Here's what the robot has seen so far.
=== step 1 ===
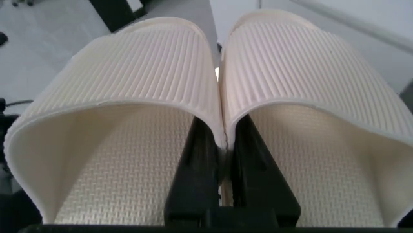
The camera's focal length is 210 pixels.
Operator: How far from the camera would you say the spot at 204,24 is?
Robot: The spot at 204,24 is at a depth of 4.8 ft.
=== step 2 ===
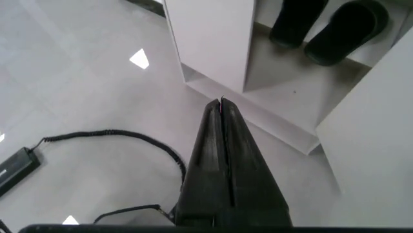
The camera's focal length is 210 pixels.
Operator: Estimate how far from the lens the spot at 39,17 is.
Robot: The spot at 39,17 is at a depth of 4.0 ft.
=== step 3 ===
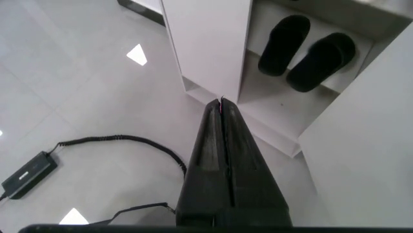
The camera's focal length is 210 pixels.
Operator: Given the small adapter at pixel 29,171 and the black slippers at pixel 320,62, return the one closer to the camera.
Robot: From the camera's viewpoint, the closer of the small adapter at pixel 29,171 and the black slippers at pixel 320,62 is the black slippers.
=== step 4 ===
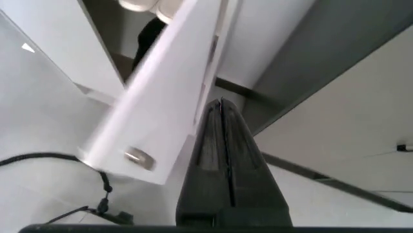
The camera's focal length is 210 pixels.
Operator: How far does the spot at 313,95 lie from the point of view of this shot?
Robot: Looking through the camera, the spot at 313,95 is about 1.5 ft away.
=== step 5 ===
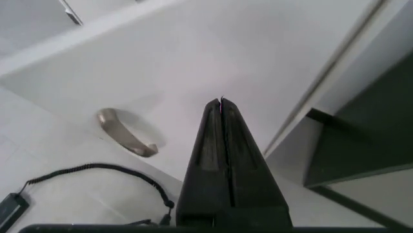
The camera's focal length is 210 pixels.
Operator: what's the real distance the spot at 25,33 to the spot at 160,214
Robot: As the crow flies, the spot at 25,33 to the spot at 160,214 is 4.3 ft.
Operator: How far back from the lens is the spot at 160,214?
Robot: The depth of the spot at 160,214 is 2.8 ft.
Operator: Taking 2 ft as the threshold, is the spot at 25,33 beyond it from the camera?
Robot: Yes.
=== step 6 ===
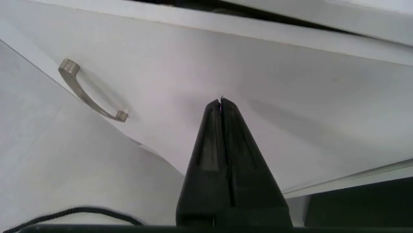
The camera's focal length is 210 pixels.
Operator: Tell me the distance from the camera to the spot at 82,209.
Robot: The range from the camera to the spot at 82,209 is 2.9 ft.
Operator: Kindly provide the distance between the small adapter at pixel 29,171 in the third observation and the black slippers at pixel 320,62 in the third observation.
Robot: Between the small adapter at pixel 29,171 in the third observation and the black slippers at pixel 320,62 in the third observation, the distance is 3.8 ft.
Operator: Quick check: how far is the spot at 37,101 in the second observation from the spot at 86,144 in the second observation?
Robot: Measured in 3D, the distance from the spot at 37,101 in the second observation to the spot at 86,144 in the second observation is 1.2 ft.
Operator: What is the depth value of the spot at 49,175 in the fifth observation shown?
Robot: As far as I can tell, the spot at 49,175 in the fifth observation shown is 3.1 ft from the camera.
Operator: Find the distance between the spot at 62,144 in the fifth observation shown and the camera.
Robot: The spot at 62,144 in the fifth observation shown has a depth from the camera of 3.3 ft.
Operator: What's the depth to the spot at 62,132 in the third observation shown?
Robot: The camera's distance to the spot at 62,132 in the third observation shown comes out to 3.2 ft.
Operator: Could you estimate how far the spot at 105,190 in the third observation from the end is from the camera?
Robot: The depth of the spot at 105,190 in the third observation from the end is 3.0 ft.
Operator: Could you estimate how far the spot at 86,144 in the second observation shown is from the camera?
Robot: Seen from the camera, the spot at 86,144 in the second observation shown lies at a depth of 2.8 ft.
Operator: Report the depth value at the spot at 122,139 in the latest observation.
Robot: The z-distance from the camera to the spot at 122,139 in the latest observation is 3.2 ft.
